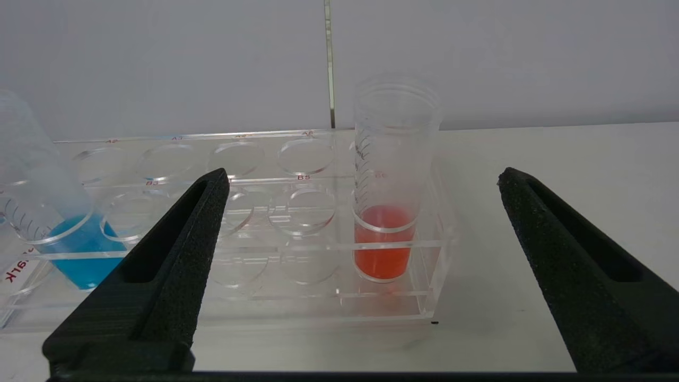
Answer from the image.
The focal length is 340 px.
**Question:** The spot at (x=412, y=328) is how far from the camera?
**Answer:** Looking through the camera, the spot at (x=412, y=328) is about 19.7 centimeters away.

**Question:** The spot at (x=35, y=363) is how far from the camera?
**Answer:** Looking through the camera, the spot at (x=35, y=363) is about 19.0 centimeters away.

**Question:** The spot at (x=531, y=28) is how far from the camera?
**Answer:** Looking through the camera, the spot at (x=531, y=28) is about 27.0 centimeters away.

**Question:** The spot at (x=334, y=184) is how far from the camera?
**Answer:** Looking through the camera, the spot at (x=334, y=184) is about 27.4 centimeters away.

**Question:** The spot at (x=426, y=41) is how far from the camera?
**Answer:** Looking through the camera, the spot at (x=426, y=41) is about 27.4 centimeters away.

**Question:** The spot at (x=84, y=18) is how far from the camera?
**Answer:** Looking through the camera, the spot at (x=84, y=18) is about 25.0 centimeters away.

